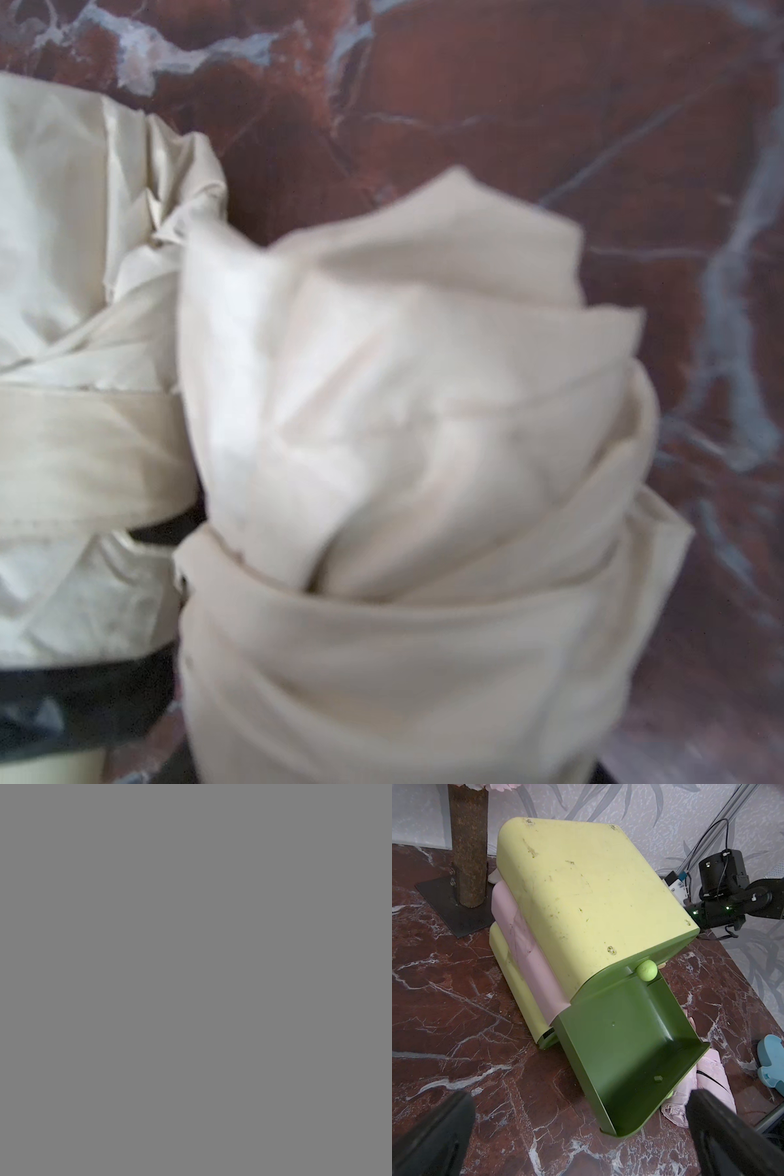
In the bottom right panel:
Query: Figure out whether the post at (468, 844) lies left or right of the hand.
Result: Left
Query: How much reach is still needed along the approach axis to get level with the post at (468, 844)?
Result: About 334 millimetres
